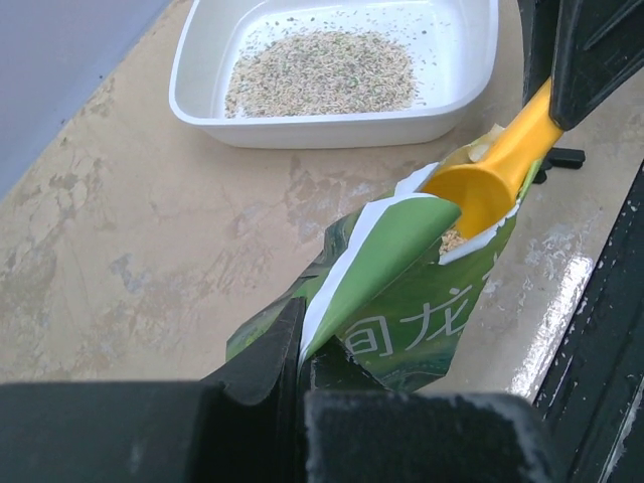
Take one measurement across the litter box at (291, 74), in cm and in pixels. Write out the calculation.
Actual size ≈ 35.1 cm
Edges: (171, 74), (490, 74)
Size in the image = 490 − 171 = 319 px
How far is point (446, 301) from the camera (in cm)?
17.8
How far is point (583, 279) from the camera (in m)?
0.361
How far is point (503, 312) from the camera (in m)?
0.365
